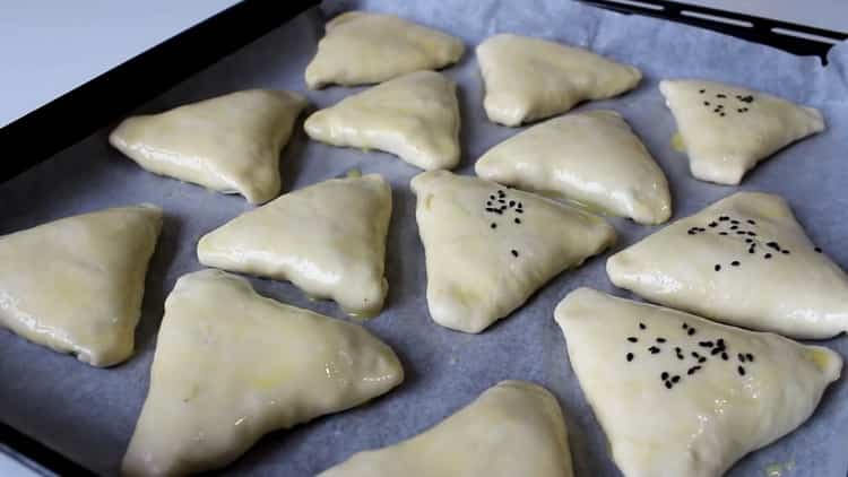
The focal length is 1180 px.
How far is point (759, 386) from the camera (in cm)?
49.7
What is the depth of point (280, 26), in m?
0.700
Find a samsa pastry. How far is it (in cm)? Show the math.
Position in the image: (495, 245)
Opposite edges: (425, 252), (613, 236)
Apparent size = √((613 - 425)² + (252 - 236)²) = 189 px
Physical size ≈ 9.0 cm
Distance from the camera = focal length × physical size / apparent size = 1180 × 9.0 / 189 = 56.2 cm
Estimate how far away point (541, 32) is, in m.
0.712
